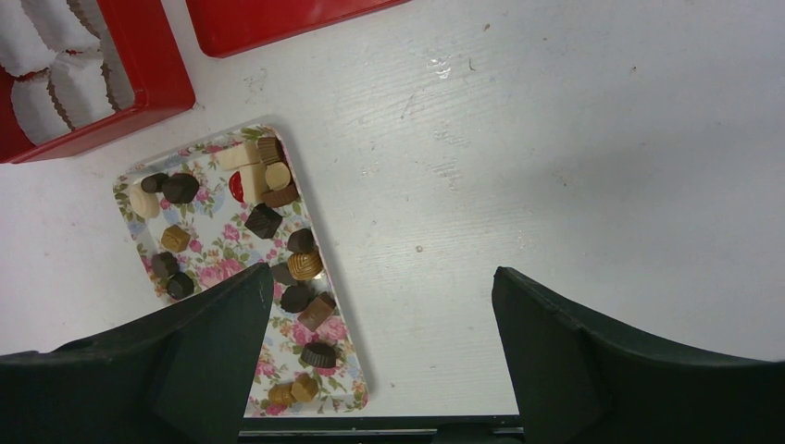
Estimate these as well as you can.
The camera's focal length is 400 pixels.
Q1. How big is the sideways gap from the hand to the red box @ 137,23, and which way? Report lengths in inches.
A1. Left: 8.0 in.

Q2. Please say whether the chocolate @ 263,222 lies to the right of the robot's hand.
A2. No.

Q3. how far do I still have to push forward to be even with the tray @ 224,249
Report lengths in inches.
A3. Roughly 6.3 in.

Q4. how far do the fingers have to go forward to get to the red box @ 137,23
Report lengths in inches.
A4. Roughly 9.9 in.

